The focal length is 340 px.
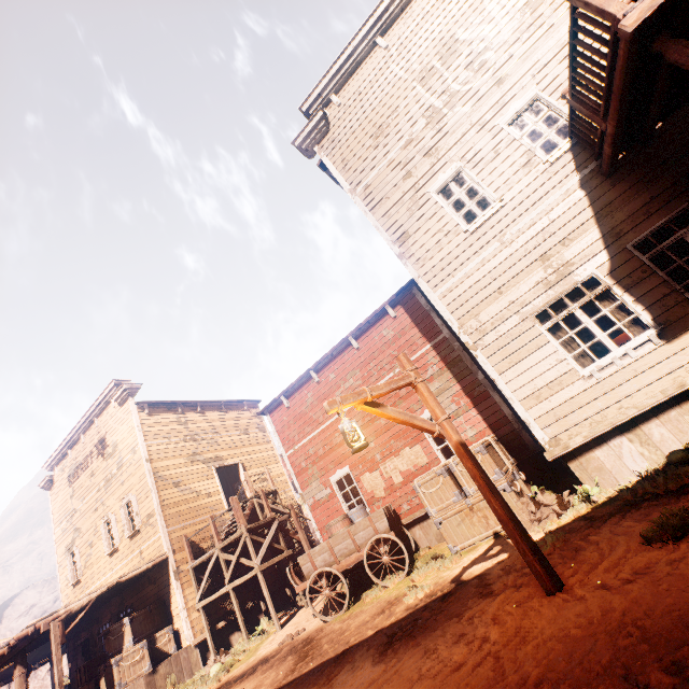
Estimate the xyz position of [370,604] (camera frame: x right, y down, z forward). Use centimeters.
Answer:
(62, 608, 806)

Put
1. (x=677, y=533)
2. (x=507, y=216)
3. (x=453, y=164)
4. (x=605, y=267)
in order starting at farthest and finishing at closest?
(x=453, y=164)
(x=507, y=216)
(x=605, y=267)
(x=677, y=533)

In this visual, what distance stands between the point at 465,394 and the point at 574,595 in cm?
685

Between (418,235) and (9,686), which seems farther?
(9,686)

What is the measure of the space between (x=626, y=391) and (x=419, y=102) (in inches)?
330

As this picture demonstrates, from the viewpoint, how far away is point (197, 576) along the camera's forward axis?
548 inches

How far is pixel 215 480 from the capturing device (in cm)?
1741

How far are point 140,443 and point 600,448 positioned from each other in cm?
1719

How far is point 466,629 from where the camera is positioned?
434 centimetres

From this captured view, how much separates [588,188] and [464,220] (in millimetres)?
2736

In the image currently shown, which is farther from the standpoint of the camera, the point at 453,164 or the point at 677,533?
the point at 453,164

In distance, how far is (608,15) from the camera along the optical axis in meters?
4.21

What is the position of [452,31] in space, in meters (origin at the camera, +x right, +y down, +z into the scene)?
(2.77, -8.01, 8.83)

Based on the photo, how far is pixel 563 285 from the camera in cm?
681

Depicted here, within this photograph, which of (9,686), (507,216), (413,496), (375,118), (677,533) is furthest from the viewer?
(9,686)

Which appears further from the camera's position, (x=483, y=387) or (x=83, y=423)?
(x=83, y=423)

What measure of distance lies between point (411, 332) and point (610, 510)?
7123mm

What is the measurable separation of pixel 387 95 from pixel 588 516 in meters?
11.0

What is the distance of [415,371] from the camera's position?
17.0 feet

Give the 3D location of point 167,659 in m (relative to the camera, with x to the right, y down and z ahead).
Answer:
(-6.06, 10.78, 11.80)

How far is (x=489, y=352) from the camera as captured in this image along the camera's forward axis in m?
7.39

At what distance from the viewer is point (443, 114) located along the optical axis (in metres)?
8.67

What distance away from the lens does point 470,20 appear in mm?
8586
